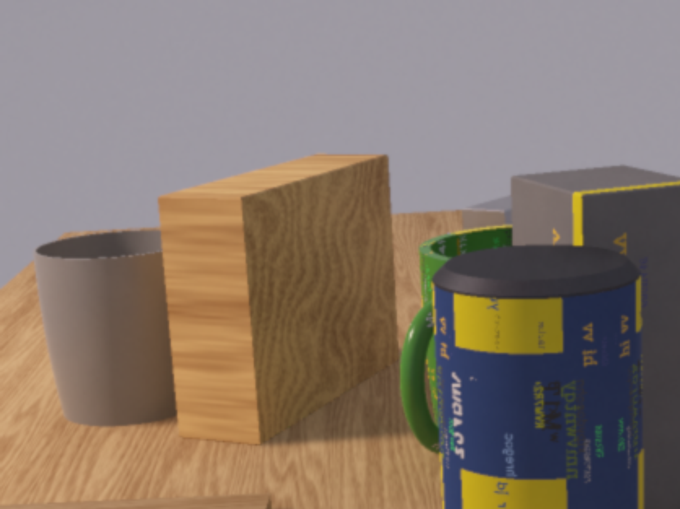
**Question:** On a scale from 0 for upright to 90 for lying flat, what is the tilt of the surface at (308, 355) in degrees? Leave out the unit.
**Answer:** 0

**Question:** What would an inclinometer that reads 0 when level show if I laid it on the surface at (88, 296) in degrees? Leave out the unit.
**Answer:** 89

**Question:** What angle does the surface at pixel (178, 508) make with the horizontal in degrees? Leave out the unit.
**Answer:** 0

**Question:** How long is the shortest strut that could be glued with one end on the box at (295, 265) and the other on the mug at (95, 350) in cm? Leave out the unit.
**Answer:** 1.5

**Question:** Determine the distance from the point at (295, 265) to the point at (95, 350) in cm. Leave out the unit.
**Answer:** 10.9

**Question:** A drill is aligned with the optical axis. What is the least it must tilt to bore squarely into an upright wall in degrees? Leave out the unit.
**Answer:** 10

